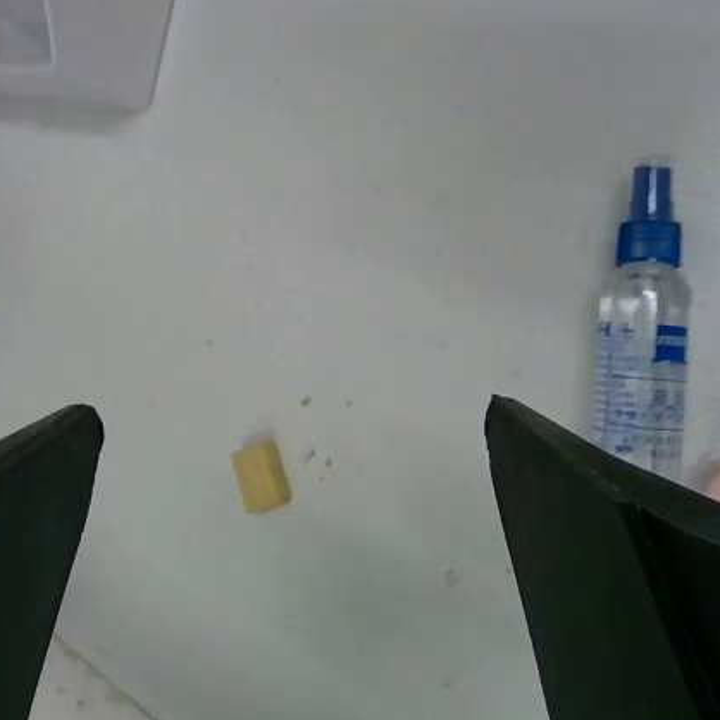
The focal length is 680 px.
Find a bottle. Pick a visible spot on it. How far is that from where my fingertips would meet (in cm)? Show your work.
Where the fingertips would meet: at (291, 418), depth ≈ 14.9 cm
Bottle: at (639, 395), depth ≈ 24.3 cm
Forward = object depth - fingertip depth = 24.3 - 14.9 = 9.4 cm
Right of the fingertips ≈ 12.2 cm
Down from the fingertips ≈ 0.4 cm
Distance = √(forward² + right² + down²) = √(9.4² + 12.2² + 0.4²) = 15.4 cm
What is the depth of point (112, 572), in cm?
41.5
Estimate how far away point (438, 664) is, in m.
0.302
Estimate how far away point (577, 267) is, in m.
0.282
